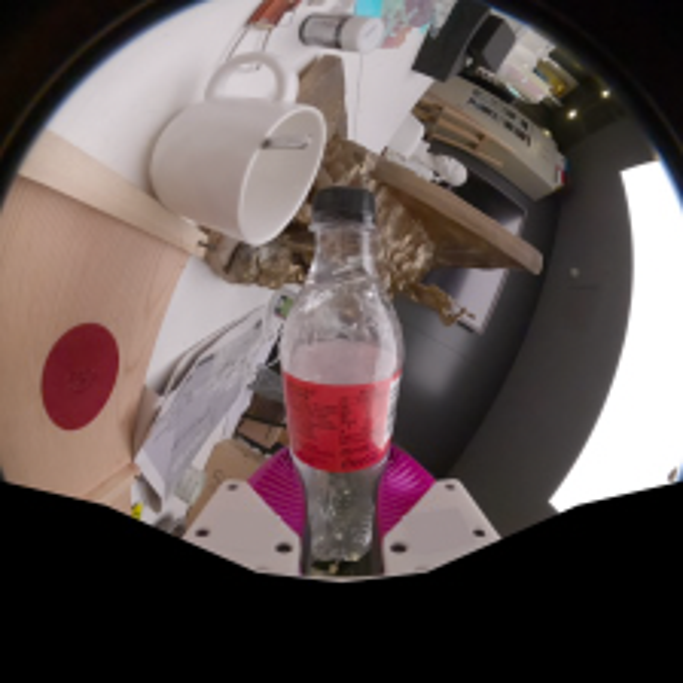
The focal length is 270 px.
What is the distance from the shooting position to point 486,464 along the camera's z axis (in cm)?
207.3

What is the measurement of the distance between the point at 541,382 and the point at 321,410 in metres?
2.574

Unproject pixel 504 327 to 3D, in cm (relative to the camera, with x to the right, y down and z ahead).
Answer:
(161.0, -12.2, 230.7)

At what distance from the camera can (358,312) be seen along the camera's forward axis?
0.300 feet

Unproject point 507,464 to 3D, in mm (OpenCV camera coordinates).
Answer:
(1467, 1115, 1836)

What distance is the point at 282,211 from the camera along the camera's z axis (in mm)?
163

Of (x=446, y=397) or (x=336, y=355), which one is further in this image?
(x=446, y=397)

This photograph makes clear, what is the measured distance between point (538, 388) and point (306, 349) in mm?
2583

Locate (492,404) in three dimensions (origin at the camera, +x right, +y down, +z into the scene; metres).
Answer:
(1.551, 0.665, 2.401)

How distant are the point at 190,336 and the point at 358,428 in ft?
0.886

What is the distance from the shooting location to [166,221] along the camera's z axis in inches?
5.21

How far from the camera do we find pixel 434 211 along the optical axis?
0.320m

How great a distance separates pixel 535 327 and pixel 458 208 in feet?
8.697

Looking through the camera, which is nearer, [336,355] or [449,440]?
[336,355]

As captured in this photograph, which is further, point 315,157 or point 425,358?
point 425,358

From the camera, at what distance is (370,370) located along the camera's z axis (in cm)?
9.1

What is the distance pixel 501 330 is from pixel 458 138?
204.2cm

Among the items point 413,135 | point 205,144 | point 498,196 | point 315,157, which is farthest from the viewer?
point 498,196

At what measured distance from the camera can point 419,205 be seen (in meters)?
0.325

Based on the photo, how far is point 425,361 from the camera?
2.353m

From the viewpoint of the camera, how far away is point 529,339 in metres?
2.251

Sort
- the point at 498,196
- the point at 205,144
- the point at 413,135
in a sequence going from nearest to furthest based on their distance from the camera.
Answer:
the point at 205,144
the point at 413,135
the point at 498,196

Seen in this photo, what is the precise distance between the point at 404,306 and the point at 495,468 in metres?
1.752
